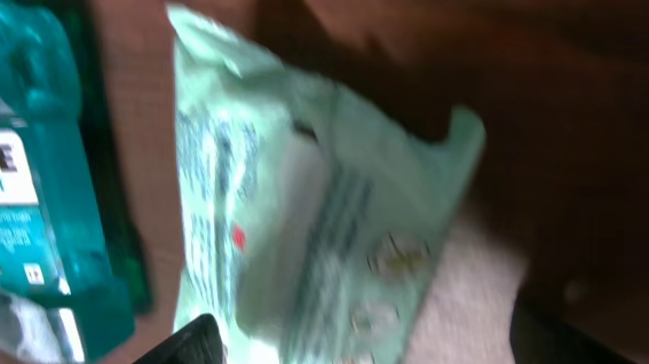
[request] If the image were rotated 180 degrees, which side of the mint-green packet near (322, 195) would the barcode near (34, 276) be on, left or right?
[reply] right
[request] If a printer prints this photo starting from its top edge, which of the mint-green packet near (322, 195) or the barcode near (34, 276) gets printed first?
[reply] the mint-green packet
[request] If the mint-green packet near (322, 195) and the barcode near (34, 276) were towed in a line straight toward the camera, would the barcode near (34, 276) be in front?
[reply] no
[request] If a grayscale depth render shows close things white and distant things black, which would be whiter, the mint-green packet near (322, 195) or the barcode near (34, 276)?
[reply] the mint-green packet
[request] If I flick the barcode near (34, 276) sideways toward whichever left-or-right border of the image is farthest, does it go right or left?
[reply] right
